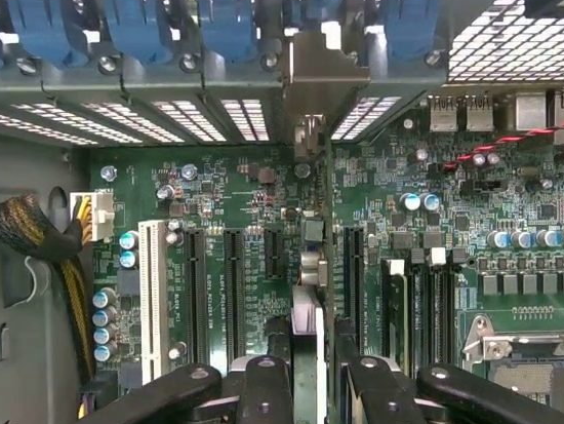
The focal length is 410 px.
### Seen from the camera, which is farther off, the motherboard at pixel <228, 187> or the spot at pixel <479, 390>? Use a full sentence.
Comparing the spot at pixel <479, 390> and the motherboard at pixel <228, 187>, the more distant object is the motherboard at pixel <228, 187>.

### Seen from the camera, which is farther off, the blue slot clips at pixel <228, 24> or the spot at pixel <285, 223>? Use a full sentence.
Comparing the spot at pixel <285, 223> and the blue slot clips at pixel <228, 24>, the more distant object is the spot at pixel <285, 223>.

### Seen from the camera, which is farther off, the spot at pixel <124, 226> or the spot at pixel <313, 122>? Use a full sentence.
Comparing the spot at pixel <313, 122> and the spot at pixel <124, 226>, the more distant object is the spot at pixel <124, 226>.

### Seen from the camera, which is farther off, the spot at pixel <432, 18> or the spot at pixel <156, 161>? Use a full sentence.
Comparing the spot at pixel <156, 161> and the spot at pixel <432, 18>, the more distant object is the spot at pixel <156, 161>.

